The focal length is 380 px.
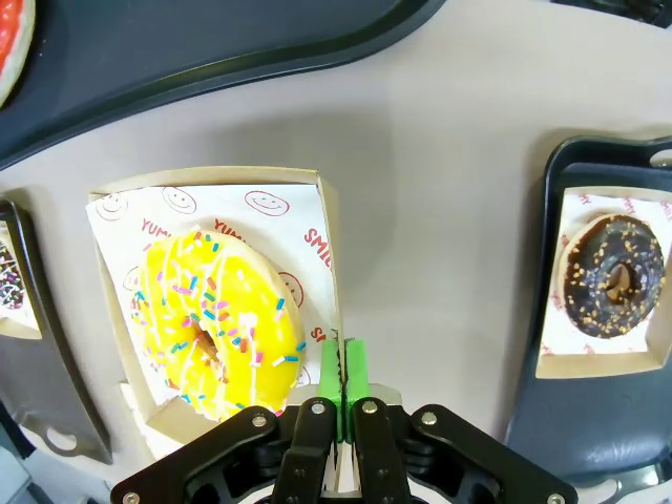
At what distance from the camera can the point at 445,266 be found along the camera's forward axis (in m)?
0.28

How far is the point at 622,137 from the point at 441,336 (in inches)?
8.54

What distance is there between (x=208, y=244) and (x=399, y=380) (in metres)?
0.23

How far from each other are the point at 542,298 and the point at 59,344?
19.24 inches

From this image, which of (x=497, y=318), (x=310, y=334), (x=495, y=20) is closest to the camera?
(x=310, y=334)

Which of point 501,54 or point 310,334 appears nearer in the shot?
point 310,334

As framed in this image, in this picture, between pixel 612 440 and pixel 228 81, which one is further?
pixel 612 440

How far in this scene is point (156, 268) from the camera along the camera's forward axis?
148mm

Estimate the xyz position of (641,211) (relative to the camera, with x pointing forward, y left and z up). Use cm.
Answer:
(20.6, -21.5, 3.4)

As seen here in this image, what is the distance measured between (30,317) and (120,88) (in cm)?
28.0

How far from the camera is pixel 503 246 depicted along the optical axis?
0.866 feet

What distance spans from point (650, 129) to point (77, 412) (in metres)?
0.73

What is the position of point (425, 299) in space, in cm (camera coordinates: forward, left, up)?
(28.8, -6.9, -3.0)

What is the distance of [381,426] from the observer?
0.09 meters

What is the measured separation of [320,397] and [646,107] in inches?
12.15

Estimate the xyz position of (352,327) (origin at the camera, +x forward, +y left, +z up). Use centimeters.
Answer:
(30.5, -1.3, -5.4)

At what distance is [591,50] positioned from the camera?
0.668 ft

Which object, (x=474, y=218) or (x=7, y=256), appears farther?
(x=7, y=256)

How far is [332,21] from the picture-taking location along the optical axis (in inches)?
9.01

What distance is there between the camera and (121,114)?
275 mm

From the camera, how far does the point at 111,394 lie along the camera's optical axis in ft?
1.29

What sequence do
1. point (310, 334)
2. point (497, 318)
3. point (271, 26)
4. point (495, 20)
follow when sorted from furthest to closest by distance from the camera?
point (497, 318) > point (271, 26) > point (495, 20) > point (310, 334)

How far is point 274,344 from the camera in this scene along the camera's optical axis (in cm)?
14.5
